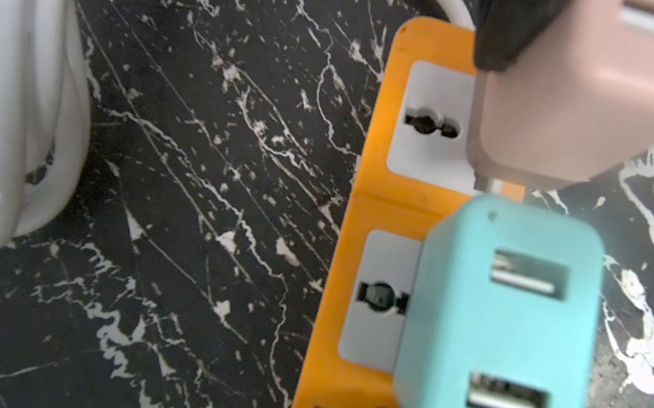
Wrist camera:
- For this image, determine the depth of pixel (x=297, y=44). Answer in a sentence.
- The range from the camera to pixel (x=297, y=44) is 0.134 metres.
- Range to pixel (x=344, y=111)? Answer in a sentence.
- Pixel (x=344, y=111) lies at roughly 0.128 metres from the camera.
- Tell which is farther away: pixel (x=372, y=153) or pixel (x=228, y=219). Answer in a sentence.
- Measured from the camera, the farther of pixel (x=372, y=153) and pixel (x=228, y=219) is pixel (x=228, y=219).
